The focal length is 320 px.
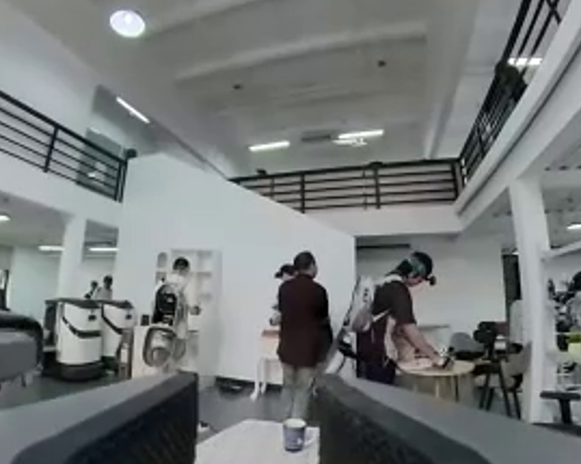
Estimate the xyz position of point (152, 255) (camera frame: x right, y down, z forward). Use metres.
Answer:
(-2.151, 0.387, 4.821)

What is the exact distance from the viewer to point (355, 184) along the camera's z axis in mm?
5960

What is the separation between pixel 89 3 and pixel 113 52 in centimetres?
103.2

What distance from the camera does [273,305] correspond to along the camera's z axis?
13.857 ft

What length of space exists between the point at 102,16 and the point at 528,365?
7988 mm

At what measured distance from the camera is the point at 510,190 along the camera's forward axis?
9.981 ft

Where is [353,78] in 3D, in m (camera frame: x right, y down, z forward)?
(1.437, -3.395, 6.820)

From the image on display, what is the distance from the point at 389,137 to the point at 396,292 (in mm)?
7448

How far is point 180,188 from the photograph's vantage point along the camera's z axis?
4.944 m

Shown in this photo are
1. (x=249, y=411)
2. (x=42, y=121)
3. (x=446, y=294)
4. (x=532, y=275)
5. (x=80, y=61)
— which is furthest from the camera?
(x=446, y=294)

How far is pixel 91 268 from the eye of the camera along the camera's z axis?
695.5cm

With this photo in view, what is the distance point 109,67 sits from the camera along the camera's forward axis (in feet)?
16.673

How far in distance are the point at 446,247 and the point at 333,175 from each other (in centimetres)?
254.6

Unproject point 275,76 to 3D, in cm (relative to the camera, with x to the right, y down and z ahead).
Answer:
(-29.6, -343.3, 675.5)

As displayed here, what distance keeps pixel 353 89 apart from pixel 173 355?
658.5 centimetres

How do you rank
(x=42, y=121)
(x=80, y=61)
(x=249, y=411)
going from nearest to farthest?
1. (x=249, y=411)
2. (x=42, y=121)
3. (x=80, y=61)

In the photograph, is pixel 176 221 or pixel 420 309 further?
pixel 420 309

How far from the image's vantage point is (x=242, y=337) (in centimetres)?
422.6

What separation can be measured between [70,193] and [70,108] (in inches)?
58.67

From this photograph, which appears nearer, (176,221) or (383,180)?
(176,221)

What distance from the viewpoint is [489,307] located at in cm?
564.2

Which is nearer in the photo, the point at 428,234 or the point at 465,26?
the point at 465,26

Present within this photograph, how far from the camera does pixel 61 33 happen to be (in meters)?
4.084
